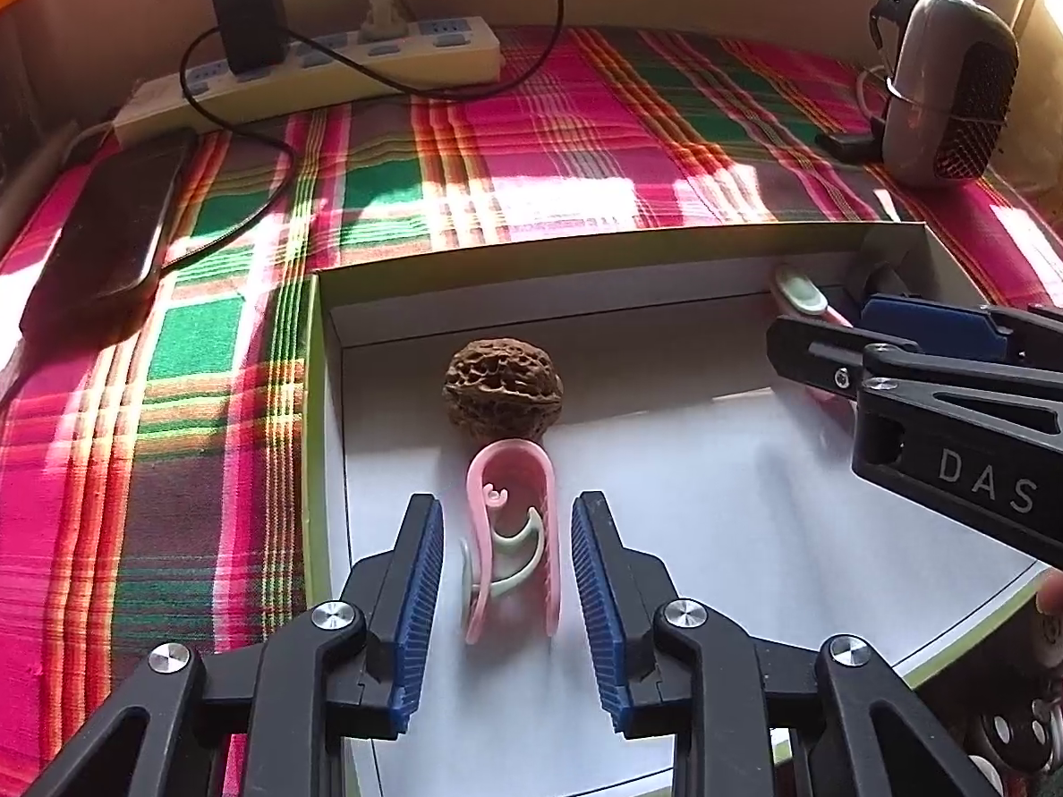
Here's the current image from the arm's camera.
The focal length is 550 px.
1. how wide is the walnut located at [503, 394], more than 2 centimetres?
Yes.
2. distance from camera to the white tray located at [819, 504]? A rough figure will do.
15 centimetres.
3. Tell me the distance between the camera and the pink hook located at [512, 540]. A rough figure will do.
13 centimetres.
